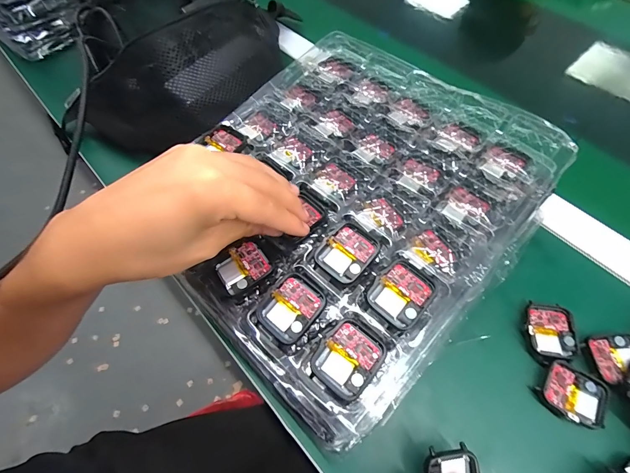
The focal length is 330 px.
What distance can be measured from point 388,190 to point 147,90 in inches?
11.06

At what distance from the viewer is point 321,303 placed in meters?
0.226

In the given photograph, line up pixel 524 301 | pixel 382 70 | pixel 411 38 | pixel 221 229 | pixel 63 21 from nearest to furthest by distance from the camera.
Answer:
pixel 221 229, pixel 524 301, pixel 382 70, pixel 63 21, pixel 411 38

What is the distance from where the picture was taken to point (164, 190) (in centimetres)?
17.8

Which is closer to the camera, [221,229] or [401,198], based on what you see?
[221,229]

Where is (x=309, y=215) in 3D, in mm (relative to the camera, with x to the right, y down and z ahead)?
(-5, -17, 258)

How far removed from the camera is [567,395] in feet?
0.828

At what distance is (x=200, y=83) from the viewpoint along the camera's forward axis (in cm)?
36.5

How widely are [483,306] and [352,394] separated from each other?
0.486 ft

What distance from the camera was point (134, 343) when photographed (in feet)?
3.238

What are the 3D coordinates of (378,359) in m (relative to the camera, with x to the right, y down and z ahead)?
(0.040, 0.078, 0.209)

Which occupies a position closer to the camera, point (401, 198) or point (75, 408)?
point (401, 198)

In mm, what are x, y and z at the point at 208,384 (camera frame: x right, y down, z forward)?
(-301, 417, 931)

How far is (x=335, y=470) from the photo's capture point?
24.2 cm

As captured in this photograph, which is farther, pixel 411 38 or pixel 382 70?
pixel 411 38

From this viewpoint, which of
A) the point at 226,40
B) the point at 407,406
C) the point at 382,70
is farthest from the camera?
the point at 226,40

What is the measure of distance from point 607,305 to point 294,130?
0.312 meters

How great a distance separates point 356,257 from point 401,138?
0.127 metres

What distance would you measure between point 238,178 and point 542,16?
1.127m

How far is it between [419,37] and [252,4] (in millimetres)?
804

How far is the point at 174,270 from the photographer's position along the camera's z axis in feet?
0.670

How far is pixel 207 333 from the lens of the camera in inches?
39.10

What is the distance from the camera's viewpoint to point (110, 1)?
1.353 feet
